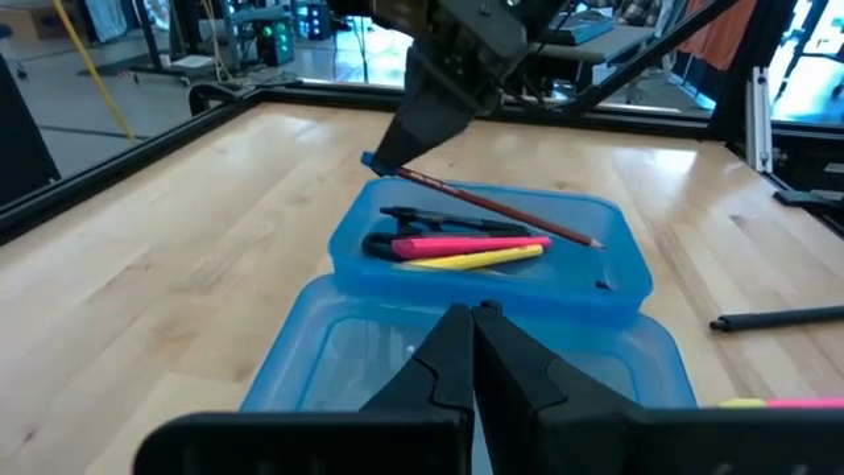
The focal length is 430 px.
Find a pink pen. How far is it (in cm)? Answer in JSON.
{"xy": [414, 248], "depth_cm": 32.2}
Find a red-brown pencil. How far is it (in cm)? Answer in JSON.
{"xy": [508, 210], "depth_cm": 33.7}
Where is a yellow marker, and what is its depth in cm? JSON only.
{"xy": [472, 259], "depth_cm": 32.4}
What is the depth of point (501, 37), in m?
0.211
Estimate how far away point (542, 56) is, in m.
0.885
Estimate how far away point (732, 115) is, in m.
0.599
